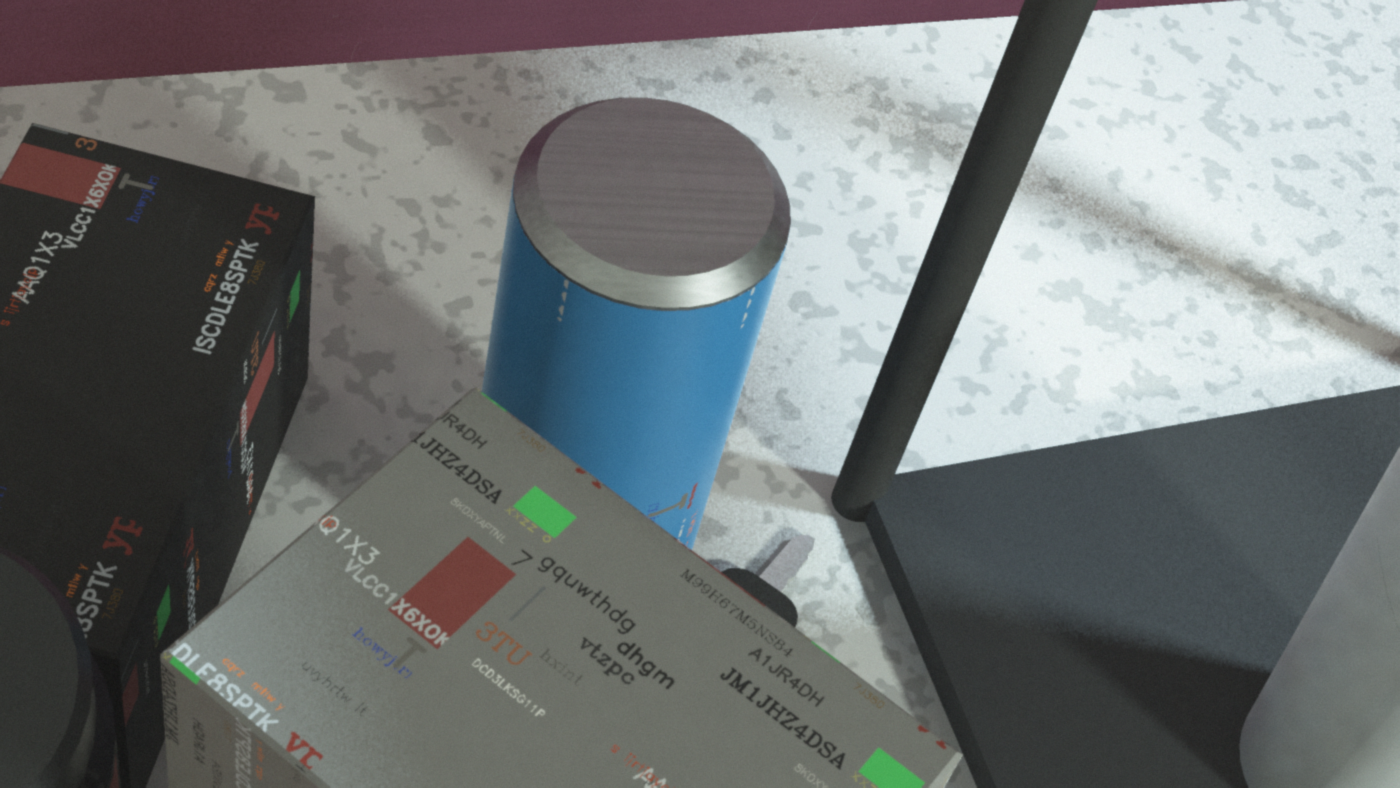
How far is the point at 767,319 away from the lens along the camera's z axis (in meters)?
0.557

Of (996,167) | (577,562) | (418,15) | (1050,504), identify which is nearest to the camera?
(577,562)

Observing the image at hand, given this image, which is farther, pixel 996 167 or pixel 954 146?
pixel 954 146

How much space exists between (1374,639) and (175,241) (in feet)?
0.857

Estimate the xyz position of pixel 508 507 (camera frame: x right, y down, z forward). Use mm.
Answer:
(-28, 17, 310)

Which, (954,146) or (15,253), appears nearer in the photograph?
(15,253)

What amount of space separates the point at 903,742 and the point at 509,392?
0.149 metres

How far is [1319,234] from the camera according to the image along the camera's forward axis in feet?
2.009

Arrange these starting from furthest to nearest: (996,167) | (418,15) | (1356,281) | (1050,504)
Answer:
1. (418,15)
2. (1356,281)
3. (1050,504)
4. (996,167)

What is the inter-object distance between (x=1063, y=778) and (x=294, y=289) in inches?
8.07

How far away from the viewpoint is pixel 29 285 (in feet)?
1.436

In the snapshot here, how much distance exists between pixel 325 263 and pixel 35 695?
0.781ft

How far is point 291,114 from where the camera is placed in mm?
572

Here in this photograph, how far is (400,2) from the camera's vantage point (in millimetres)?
716

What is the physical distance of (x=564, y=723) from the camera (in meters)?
0.290

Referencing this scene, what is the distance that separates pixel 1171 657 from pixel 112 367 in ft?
0.828

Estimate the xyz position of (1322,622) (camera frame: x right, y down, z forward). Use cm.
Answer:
(13.0, 4.8, 44.1)

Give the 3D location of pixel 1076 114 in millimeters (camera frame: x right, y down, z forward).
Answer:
(111, -83, 625)

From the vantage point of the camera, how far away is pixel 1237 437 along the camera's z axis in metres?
0.548

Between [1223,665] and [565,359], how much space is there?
19.6 cm

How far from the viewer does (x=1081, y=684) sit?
49.4cm

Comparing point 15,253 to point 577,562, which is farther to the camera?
point 15,253

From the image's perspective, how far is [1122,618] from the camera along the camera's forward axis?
507mm
